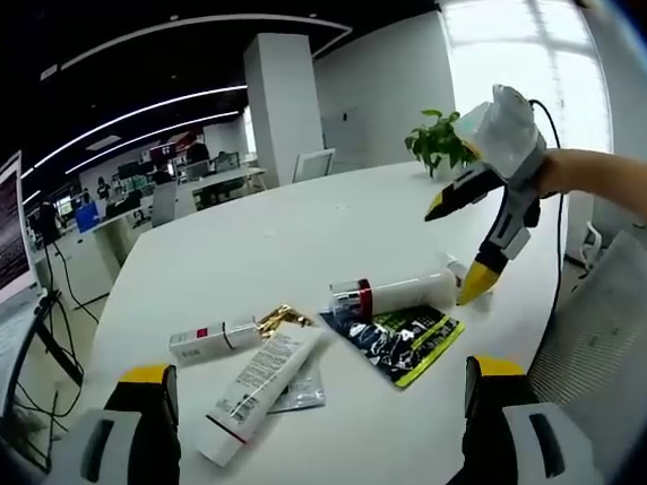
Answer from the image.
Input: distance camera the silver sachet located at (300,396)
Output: 19.5 cm
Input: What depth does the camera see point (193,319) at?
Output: 31.7 cm
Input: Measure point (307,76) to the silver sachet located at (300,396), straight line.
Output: 331.3 cm
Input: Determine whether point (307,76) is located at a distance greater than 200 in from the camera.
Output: Nope
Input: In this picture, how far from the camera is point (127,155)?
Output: 373.6 cm
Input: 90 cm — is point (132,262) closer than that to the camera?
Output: Yep
